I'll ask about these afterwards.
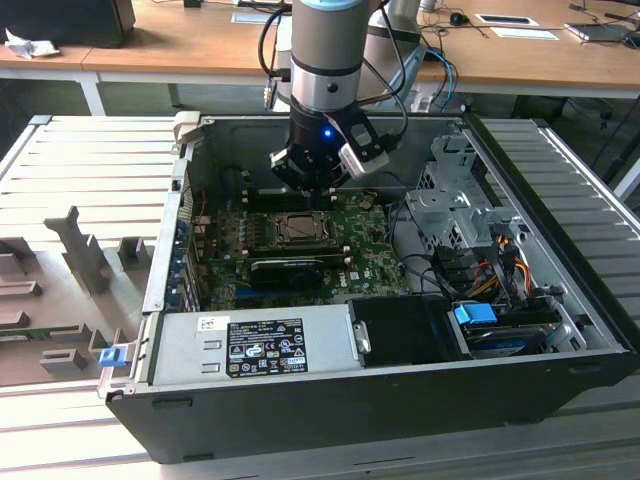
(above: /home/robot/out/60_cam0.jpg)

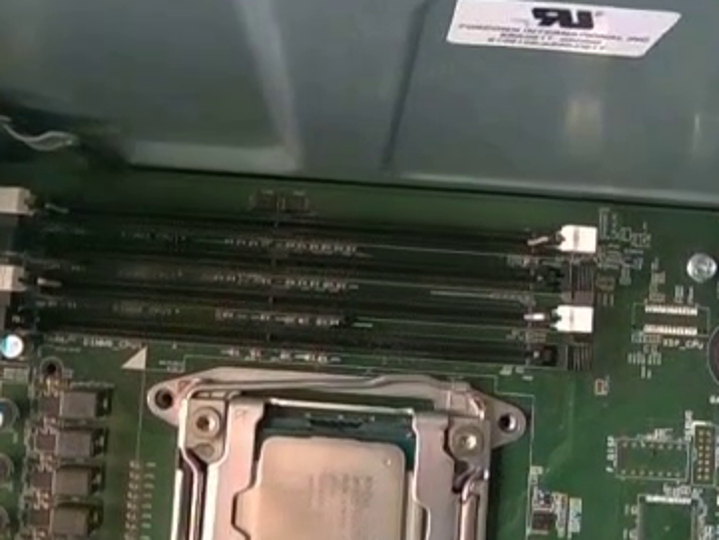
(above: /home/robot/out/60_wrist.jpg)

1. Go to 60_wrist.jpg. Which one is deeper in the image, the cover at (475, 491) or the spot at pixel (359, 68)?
Farther: the cover at (475, 491)
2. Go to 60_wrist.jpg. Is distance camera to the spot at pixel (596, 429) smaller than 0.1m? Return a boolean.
False
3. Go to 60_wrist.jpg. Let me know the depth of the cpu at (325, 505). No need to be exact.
The camera is 0.21m from the cpu at (325, 505).
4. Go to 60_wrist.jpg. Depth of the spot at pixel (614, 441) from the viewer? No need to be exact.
About 0.22m from the camera.
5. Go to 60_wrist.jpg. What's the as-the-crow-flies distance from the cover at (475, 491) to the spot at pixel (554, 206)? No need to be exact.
Looks like 0.08m.
